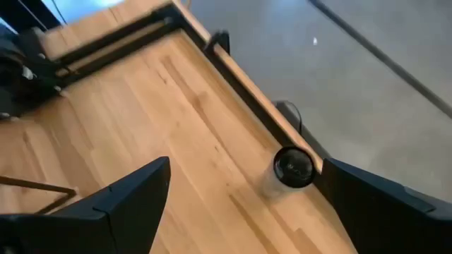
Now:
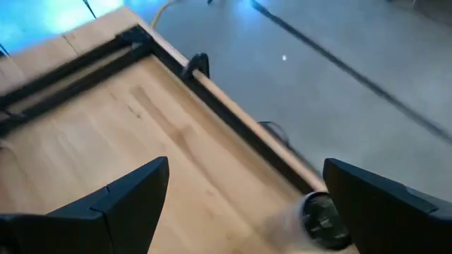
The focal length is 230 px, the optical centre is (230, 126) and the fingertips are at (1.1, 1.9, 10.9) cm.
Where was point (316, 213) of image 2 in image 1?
[287, 162]
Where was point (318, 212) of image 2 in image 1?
[288, 161]
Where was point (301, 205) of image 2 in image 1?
[274, 156]
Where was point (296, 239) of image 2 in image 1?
[274, 186]
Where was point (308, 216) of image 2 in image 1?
[279, 163]
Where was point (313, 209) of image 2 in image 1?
[284, 159]
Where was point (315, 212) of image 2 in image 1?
[286, 161]
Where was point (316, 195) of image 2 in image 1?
[290, 148]
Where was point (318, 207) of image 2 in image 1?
[288, 157]
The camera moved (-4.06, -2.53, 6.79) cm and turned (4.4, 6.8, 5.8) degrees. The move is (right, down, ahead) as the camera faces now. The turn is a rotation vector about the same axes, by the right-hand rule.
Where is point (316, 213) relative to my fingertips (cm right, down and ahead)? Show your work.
Match in image 1: (287, 162)
Lens distortion: small
Without the rotation = (287, 162) rotated by (-4.4, -6.8, -5.8) degrees = (264, 175)
Parallax in x = 264 - 316 = -52 px
Pixels from centre = 264 - 230 = 34 px
Depth = (focal length * move right - pixels from centre * move ahead) / parallax = (230 * (-4.06) - 34 * 6.79) / (-52) = (-933.8 - 230.86) / (-52) = -1164.66 / (-52) = 22.4 cm
Right of the camera: about 8.5 cm
Down from the camera: about 8.5 cm
From the fingertips = (right, down, depth) - fingertips = (8.5, 8.5, 22.4) - (1.1, 1.9, 10.9) = (7.4, 6.6, 11.5) cm
Between the fingers? no
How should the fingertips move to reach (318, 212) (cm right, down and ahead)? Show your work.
Match in image 1: (288, 161)
Lens distortion: small
Without the rotation = (288, 161) rotated by (-4.4, -6.8, -5.8) degrees = (264, 174)
Parallax in x = 264 - 318 = -54 px
Pixels from centre = 264 - 230 = 34 px
Depth = (focal length * move right - pixels from centre * move ahead) / parallax = (230 * (-4.06) - 34 * 6.79) / (-54) = (-933.8 - 230.86) / (-54) = -1164.66 / (-54) = 21.6 cm
Right of the camera = (x - centre x) * depth / focal length = (318 - 230) * 21.6 / 230 = 8.3 cm
Down from the camera = (y - centre y) * depth / focal length = (212 - 126) * 21.6 / 230 = 8.1 cm
From the fingertips = (right, down, depth) - fingertips = (8.3, 8.1, 21.6) - (1.1, 1.9, 10.9) = (7.2, 6.2, 10.7) cm
Between the fingers? no
